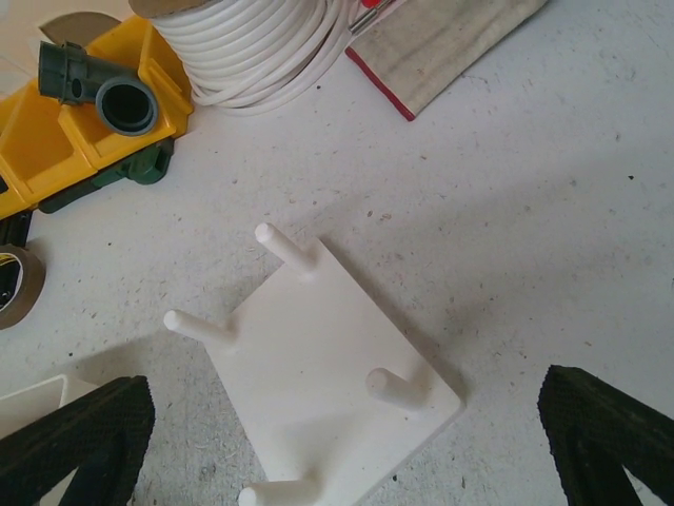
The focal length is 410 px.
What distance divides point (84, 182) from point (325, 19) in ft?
1.13

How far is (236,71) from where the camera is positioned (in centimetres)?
40.1

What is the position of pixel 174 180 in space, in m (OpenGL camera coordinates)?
(-0.176, 0.078, -0.450)

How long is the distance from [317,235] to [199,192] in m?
0.16

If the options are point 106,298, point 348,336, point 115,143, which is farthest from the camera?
point 115,143

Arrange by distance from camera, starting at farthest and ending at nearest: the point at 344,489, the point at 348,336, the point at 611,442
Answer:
the point at 348,336 > the point at 344,489 > the point at 611,442

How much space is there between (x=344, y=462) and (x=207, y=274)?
0.20 meters

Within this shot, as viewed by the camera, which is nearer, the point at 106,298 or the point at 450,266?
the point at 450,266

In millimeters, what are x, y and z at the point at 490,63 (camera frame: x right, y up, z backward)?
(127, 152, -330)

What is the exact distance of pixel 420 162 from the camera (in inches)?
12.45

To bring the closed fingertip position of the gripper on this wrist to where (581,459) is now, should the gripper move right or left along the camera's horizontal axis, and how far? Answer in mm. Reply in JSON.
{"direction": "right", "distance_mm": 49}

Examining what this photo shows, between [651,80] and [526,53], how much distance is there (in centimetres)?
9.0

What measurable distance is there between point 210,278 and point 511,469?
0.876 ft

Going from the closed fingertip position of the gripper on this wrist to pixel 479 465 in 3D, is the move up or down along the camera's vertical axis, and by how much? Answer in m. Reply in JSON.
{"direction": "down", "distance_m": 0.080}

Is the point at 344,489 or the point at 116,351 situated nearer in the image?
the point at 344,489

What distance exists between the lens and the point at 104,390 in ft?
0.27

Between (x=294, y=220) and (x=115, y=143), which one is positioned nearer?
(x=294, y=220)

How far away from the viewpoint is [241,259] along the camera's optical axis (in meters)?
0.35

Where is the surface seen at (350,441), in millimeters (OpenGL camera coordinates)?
(9, -109, -234)

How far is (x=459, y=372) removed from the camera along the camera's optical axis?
9.40 inches

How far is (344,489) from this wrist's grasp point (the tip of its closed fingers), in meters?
0.16

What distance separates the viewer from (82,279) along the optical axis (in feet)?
1.46

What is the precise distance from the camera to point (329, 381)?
257 mm

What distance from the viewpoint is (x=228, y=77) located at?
0.41m

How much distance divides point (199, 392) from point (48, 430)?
0.26 metres

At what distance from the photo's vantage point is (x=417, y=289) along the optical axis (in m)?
0.27

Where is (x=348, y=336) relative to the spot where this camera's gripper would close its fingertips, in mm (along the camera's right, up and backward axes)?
(8, -22, -169)
